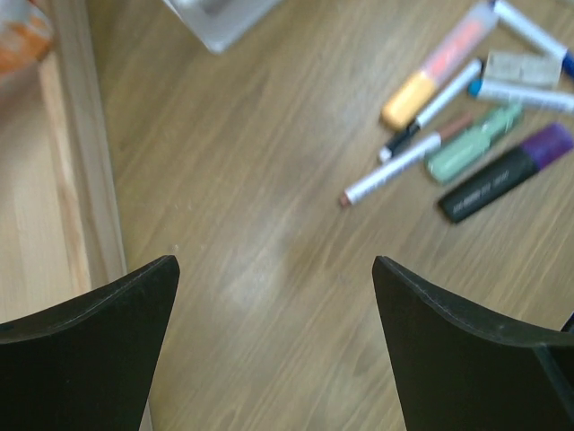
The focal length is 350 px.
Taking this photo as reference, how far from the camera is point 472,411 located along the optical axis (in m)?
0.071

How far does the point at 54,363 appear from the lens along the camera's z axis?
7.3 cm

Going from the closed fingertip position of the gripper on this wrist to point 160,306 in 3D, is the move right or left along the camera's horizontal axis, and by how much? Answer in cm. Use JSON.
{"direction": "left", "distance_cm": 4.2}

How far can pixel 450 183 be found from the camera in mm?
287

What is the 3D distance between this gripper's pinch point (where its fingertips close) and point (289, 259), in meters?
0.153

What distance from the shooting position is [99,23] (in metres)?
0.328

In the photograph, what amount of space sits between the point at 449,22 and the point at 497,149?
0.369 feet

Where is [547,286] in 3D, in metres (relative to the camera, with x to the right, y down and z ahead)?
(0.205, 0.053, 0.276)

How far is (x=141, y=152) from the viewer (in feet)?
1.051

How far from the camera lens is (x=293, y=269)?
30.1 cm

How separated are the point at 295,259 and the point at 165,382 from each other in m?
0.162

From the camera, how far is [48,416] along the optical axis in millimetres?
73

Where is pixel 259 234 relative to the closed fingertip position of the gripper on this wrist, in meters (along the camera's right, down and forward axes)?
(-0.019, -0.006, 0.156)

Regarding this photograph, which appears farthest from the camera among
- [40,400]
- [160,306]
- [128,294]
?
[160,306]

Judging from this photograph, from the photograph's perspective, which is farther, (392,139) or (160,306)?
(392,139)

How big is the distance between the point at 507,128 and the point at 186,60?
0.278 m

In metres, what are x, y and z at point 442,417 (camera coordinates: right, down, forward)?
(0.037, 0.047, 0.084)

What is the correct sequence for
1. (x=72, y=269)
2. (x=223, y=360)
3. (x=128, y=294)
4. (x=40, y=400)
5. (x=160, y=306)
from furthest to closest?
(x=223, y=360) → (x=72, y=269) → (x=160, y=306) → (x=128, y=294) → (x=40, y=400)

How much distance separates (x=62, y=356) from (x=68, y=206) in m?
0.235

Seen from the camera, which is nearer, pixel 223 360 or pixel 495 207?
pixel 495 207

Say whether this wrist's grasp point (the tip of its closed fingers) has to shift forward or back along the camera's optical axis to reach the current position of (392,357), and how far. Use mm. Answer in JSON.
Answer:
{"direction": "back", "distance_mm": 24}

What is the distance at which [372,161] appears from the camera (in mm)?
295

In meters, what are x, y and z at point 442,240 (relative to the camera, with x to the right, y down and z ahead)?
(0.126, 0.017, 0.287)

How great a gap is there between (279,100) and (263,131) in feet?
0.100

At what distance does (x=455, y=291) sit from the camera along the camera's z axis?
285 millimetres

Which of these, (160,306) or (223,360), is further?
(223,360)

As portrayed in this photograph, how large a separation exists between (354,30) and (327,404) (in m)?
0.319
